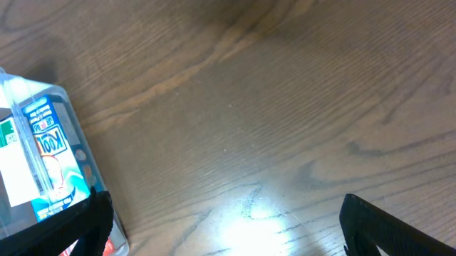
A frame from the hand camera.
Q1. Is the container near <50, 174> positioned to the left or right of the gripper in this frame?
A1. left

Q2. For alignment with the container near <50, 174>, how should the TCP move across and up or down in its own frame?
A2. left: 262 mm / down: 134 mm

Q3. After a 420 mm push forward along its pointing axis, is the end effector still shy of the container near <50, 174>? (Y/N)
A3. N

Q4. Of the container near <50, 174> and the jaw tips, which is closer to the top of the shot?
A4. the container near <50, 174>

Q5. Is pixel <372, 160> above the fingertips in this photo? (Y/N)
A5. Y

